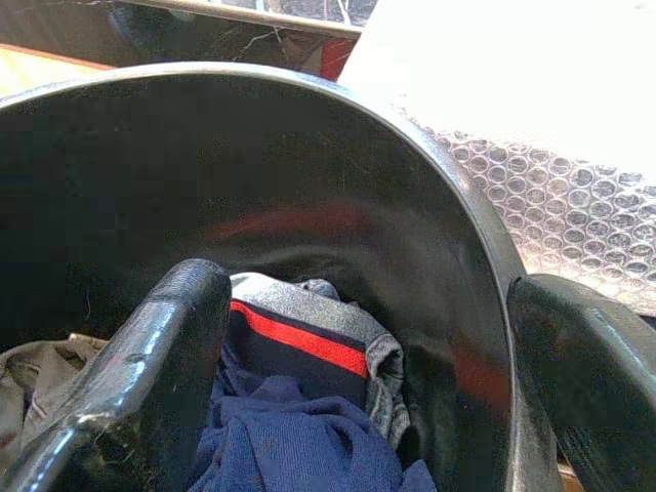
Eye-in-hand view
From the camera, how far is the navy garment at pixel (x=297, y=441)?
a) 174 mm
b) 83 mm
a
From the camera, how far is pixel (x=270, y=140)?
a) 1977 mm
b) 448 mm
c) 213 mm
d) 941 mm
c
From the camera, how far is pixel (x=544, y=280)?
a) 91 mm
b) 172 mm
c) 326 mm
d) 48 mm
a
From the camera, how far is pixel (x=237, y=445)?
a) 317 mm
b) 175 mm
b
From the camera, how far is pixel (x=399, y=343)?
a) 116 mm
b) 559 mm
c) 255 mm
c
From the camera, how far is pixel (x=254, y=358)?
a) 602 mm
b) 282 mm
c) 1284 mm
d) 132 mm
b
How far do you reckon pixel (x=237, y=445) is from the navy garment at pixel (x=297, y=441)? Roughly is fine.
26 mm
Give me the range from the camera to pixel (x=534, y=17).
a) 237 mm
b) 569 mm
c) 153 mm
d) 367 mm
c
